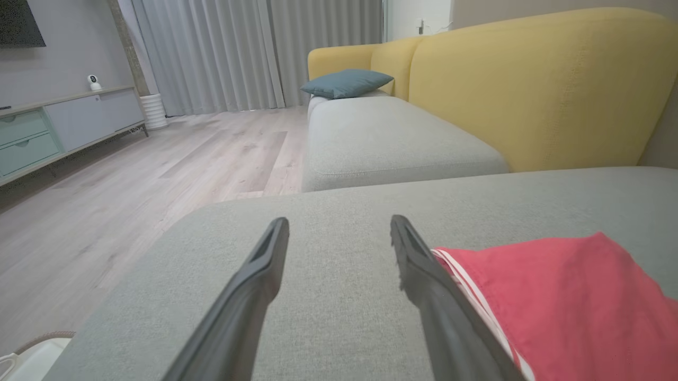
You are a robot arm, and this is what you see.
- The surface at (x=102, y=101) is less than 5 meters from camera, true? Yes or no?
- yes
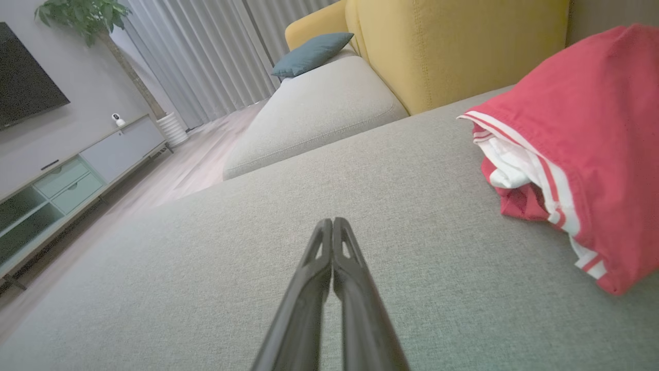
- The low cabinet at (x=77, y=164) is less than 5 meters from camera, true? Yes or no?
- yes
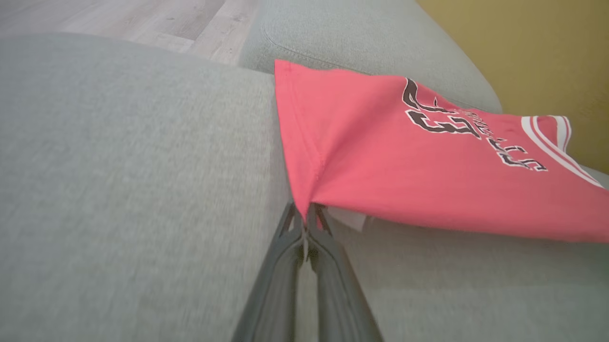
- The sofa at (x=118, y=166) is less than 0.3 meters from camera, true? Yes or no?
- yes
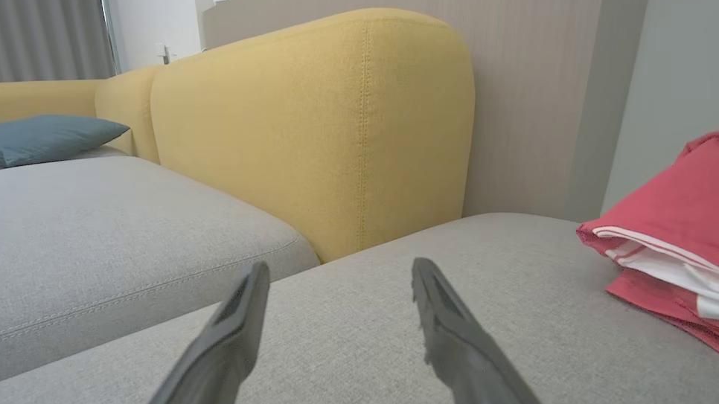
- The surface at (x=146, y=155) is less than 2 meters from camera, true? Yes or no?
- yes
